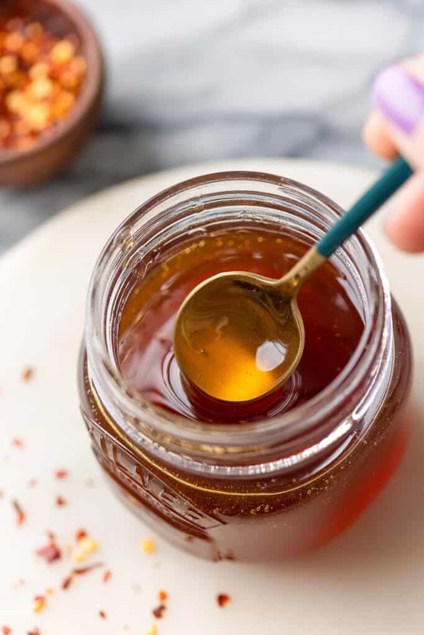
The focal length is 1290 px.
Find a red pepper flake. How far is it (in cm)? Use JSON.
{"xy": [79, 573], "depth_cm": 33.8}
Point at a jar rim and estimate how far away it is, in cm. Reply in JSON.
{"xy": [245, 432], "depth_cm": 26.5}
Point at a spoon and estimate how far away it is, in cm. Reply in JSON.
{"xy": [259, 314], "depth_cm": 29.7}
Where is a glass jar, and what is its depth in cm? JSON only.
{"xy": [257, 457], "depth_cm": 27.5}
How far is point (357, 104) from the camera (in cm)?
41.5
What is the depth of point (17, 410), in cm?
35.7
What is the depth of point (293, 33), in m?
0.426
